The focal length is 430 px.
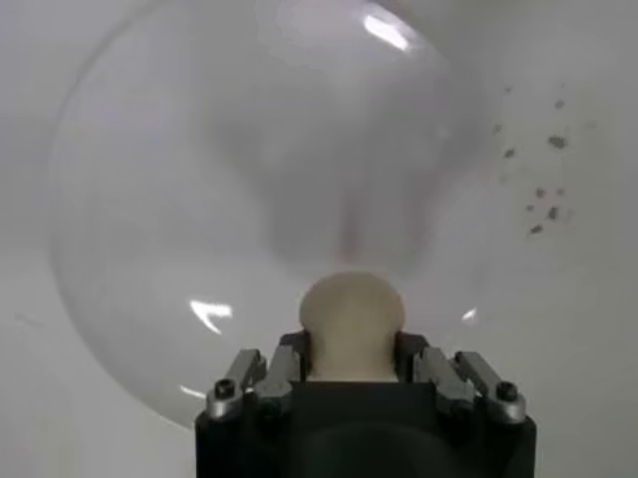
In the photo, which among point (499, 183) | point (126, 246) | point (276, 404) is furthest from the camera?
point (499, 183)

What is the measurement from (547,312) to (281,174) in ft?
0.779

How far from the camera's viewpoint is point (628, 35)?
1.065 feet

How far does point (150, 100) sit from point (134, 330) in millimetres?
157

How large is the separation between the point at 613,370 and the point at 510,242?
5.64 inches

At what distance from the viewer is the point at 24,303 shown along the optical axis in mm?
306

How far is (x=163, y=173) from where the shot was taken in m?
0.299

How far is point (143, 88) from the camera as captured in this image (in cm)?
28.4

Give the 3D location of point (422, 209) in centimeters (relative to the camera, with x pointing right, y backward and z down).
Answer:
(7.8, -31.8, -2.2)

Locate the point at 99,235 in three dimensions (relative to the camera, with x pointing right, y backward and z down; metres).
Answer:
(-0.148, -0.290, -0.002)

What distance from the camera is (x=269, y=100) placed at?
0.301 m

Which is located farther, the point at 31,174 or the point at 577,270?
the point at 577,270

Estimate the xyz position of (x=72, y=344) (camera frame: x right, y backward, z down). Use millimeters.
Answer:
(-178, -311, 77)

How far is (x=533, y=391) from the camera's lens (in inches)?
13.34

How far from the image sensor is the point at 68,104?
0.272 meters

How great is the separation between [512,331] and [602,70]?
217mm

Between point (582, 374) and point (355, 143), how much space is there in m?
0.265

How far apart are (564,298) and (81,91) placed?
38.2 centimetres

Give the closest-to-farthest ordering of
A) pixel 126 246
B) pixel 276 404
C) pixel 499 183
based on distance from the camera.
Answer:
pixel 276 404, pixel 126 246, pixel 499 183

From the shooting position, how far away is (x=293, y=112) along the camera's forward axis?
30.4cm

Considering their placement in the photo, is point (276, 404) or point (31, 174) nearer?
point (276, 404)

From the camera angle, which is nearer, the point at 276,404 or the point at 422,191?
the point at 276,404

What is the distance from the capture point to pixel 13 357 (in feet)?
1.011
